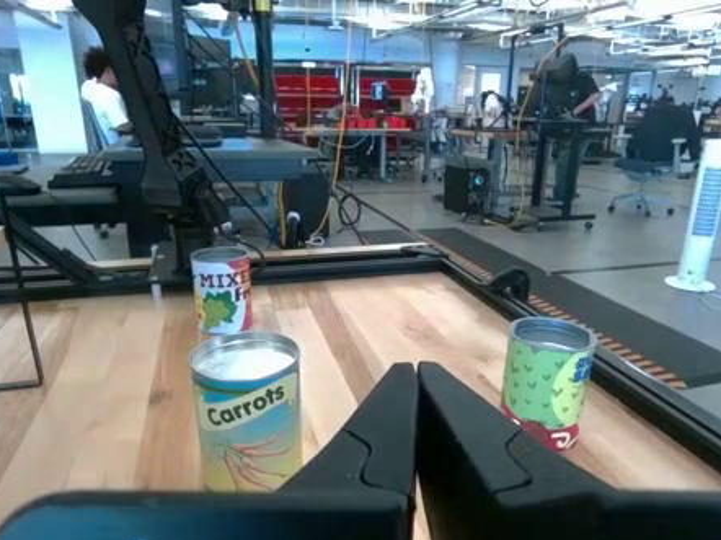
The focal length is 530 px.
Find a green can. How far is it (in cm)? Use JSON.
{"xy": [550, 384], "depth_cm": 38.2}
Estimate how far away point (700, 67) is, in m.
5.024
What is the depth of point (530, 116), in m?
4.772
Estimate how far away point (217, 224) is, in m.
0.708
